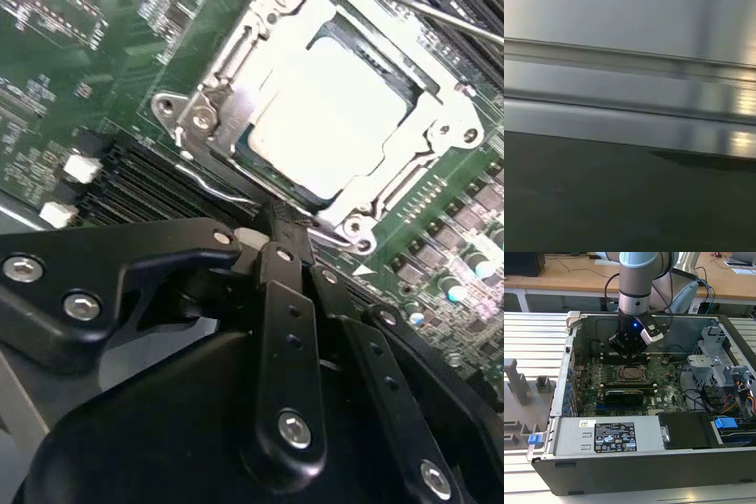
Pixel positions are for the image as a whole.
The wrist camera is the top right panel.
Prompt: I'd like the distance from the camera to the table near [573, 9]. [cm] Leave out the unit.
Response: 19.3

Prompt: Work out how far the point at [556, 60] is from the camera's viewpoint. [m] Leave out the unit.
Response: 0.199

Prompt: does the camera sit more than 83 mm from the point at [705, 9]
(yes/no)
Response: Yes.

